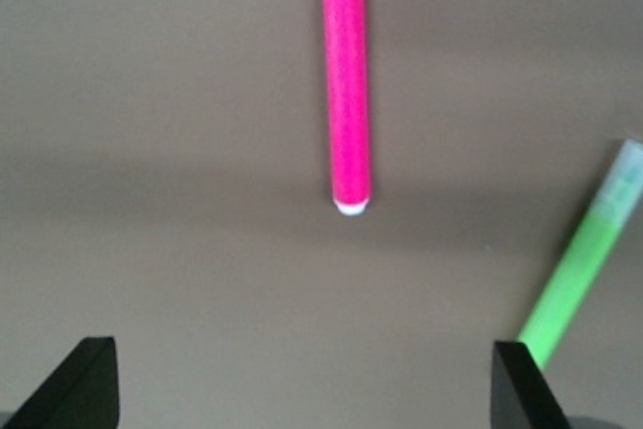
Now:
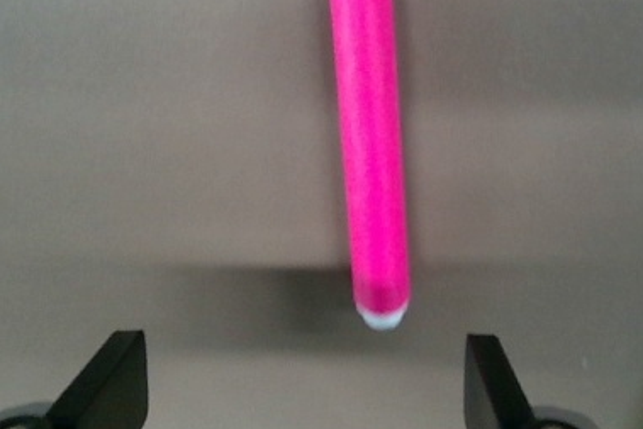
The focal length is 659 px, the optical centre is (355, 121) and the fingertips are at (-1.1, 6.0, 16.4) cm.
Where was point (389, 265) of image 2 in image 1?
[357, 176]
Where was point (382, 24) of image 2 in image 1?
[356, 14]
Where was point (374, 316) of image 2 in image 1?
[345, 206]
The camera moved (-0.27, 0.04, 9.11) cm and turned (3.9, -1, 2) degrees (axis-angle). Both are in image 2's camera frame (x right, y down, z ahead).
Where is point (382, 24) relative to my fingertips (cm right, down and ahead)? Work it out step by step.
In image 1: (356, 14)
Lens distortion: small
With the camera's turn undone = (356, 14) rotated by (-3.9, 1, -2) degrees = (365, 59)
Disparity in y = 59 - 24 = 35 px
Pixels from centre = 59 - 121 = -62 px
Depth = (focal length · move down - pixels from centre · move ahead) / disparity = (659 · 0.04 - (-62) · 9.11) / 35 = (26.36 - (-564.82)) / 35 = 591.18 / 35 = 16.9 cm
Right of the camera = (x - centre x) · depth / focal length = (382 - 355) · 16.9 / 659 = 0.7 cm
Down from the camera = (y - centre y) · depth / focal length = (24 - 121) · 16.9 / 659 = -2.5 cm
From the fingertips = (right, down, depth) - fingertips = (0.7, -2.5, 16.9) - (-1.1, 6.0, 16.4) = (1.8, -8.5, 0.5) cm
Would the fingertips close on that exact spot? no
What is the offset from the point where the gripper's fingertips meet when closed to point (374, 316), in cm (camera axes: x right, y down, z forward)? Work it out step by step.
In image 1: (345, 206)
Lens distortion: small
With the camera's turn undone = (345, 206) rotated by (-3.9, 1, -2) degrees = (360, 252)
Disparity in y = 252 - 316 = -64 px
Pixels from centre = 252 - 121 = 131 px
Depth = (focal length · move down - pixels from centre · move ahead) / disparity = (659 · 0.04 - 131 · 9.11) / (-64) = (26.36 - 1193.41) / (-64) = -1167.05 / (-64) = 18.2 cm
Right of the camera = (x - centre x) · depth / focal length = (374 - 355) · 18.2 / 659 = 0.5 cm
Down from the camera = (y - centre y) · depth / focal length = (316 - 121) · 18.2 / 659 = 5.4 cm
From the fingertips = (right, down, depth) - fingertips = (0.5, 5.4, 18.2) - (-1.1, 6.0, 16.4) = (1.6, -0.6, 1.8) cm
Would the fingertips close on that exact spot? no
